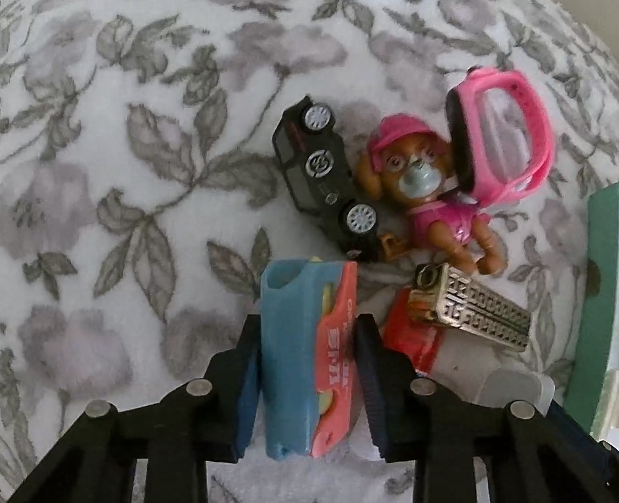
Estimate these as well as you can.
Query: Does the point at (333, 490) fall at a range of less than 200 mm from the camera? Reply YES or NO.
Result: YES
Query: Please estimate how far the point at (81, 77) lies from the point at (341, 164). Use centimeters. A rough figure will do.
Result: 17 cm
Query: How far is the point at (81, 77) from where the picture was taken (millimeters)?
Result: 148 mm
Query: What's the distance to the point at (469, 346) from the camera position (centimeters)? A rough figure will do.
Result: 15 cm
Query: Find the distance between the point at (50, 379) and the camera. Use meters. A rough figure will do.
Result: 0.12 m
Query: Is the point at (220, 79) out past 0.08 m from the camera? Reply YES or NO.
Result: YES
